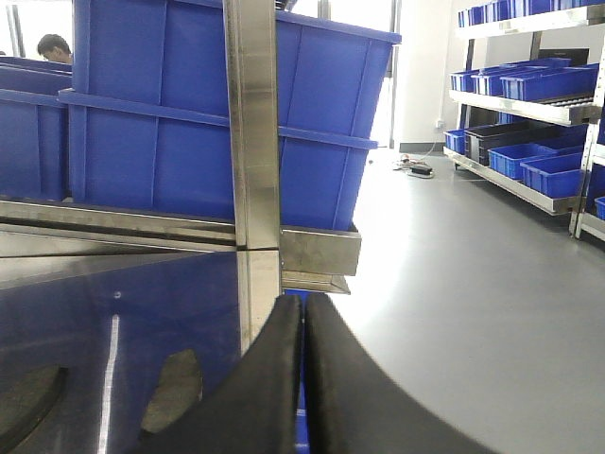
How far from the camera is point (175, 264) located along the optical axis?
60.7 cm

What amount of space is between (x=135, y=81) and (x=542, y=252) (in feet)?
8.931

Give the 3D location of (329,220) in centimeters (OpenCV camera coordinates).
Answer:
(4.4, 1.4, 76.4)

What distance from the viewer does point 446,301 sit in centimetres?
227.6

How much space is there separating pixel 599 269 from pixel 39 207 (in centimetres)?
277.6

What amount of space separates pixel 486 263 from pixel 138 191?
2.349m

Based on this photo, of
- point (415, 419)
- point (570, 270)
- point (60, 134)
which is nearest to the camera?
point (415, 419)

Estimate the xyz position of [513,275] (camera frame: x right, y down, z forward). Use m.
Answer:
(1.133, 0.339, 2.516)

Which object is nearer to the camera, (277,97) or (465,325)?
(277,97)

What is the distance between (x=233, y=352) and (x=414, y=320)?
5.995 feet

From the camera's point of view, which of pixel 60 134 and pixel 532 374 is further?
pixel 532 374

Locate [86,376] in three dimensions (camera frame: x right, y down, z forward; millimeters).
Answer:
(-179, 137, 390)

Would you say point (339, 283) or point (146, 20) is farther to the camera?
point (339, 283)

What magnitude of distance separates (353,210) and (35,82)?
699 millimetres

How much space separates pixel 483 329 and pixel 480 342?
11.4 cm

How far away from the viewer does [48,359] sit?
1.350 ft

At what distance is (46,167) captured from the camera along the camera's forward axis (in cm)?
73.6

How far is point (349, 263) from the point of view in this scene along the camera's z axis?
0.738 metres

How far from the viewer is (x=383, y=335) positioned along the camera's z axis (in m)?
2.011

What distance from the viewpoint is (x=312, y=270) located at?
737 millimetres

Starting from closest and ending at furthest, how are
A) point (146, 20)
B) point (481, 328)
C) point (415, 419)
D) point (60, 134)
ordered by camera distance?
point (415, 419)
point (146, 20)
point (60, 134)
point (481, 328)

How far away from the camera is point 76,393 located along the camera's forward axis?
1.217ft

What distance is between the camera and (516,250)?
280.7 centimetres
